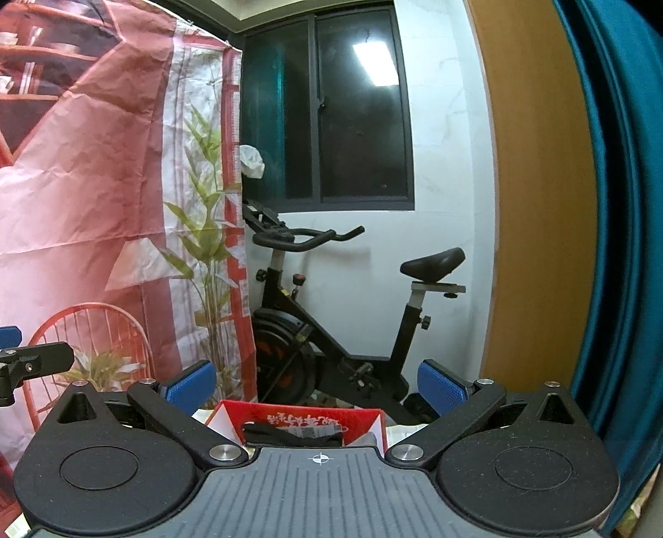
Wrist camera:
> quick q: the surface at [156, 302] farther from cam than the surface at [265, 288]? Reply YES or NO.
NO
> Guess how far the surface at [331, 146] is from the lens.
The depth is 151.9 centimetres.
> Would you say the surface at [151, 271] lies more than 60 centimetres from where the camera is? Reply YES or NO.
YES
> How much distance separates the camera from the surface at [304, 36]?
141.3 centimetres or so.
